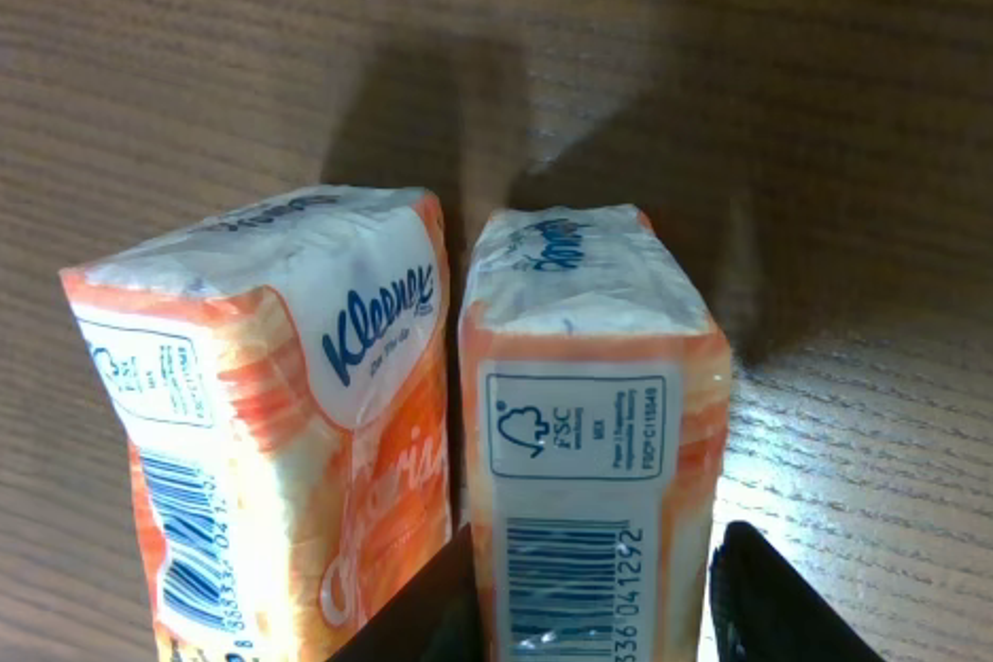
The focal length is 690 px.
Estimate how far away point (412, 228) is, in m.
0.101
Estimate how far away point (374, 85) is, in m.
0.110
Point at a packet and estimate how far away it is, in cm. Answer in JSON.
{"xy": [262, 321], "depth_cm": 6.9}
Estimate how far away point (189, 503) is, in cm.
7.7
